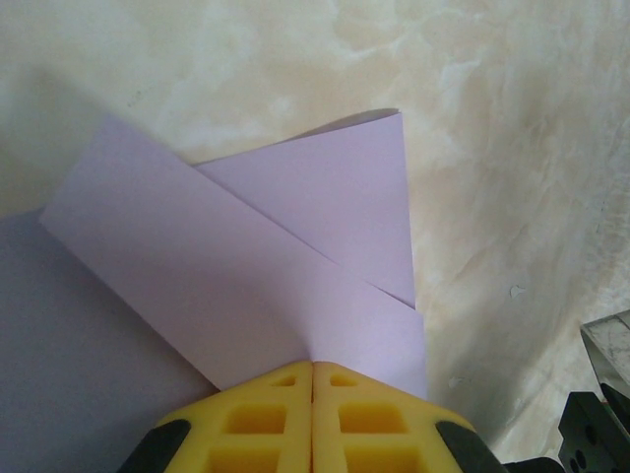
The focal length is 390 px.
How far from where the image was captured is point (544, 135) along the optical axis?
6.21 inches

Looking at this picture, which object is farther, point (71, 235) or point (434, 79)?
point (434, 79)

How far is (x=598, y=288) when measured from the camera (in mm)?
268

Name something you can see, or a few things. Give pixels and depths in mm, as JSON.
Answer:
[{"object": "sheet", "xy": [247, 277], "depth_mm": 76}]

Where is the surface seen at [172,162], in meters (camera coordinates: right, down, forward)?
(-0.022, -0.013, 0.063)

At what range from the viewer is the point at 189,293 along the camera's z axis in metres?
0.07

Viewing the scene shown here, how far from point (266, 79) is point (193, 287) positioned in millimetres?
40

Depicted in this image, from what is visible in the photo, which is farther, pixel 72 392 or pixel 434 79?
pixel 434 79

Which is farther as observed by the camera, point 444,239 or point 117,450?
point 444,239

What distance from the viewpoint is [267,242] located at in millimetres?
78

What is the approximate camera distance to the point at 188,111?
0.209ft

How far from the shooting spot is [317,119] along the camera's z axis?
0.08m

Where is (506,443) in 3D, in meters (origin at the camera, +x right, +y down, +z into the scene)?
(0.105, 0.108, 0.203)

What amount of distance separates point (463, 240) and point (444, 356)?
4.2 centimetres

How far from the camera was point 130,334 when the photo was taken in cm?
6.5

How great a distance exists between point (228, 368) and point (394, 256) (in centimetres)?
5.3

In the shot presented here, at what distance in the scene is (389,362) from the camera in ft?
0.37

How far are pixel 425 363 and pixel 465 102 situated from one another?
0.08 metres
